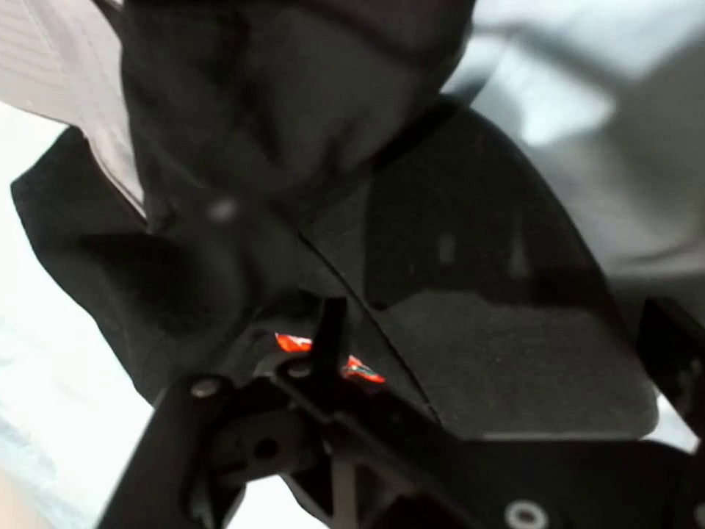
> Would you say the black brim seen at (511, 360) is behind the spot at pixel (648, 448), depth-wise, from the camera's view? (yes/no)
Yes.
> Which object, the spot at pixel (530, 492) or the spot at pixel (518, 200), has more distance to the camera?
The spot at pixel (518, 200).
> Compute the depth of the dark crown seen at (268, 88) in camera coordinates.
14.6 centimetres.
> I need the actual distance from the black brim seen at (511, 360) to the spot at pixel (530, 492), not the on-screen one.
9.9 centimetres.
